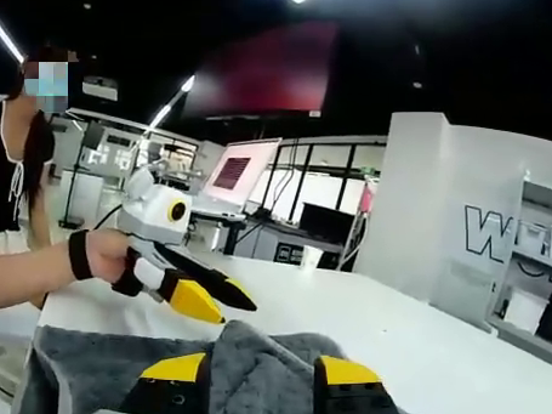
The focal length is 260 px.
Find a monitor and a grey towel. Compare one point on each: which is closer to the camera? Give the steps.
Monitor: at (244, 162), depth ~ 78.0 cm
Grey towel: at (246, 386), depth ~ 17.2 cm
Compare the depths: 17.2 < 78.0
Closer to the camera: grey towel
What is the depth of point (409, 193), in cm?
233.3
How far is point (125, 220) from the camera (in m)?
0.27
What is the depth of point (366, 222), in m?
2.69
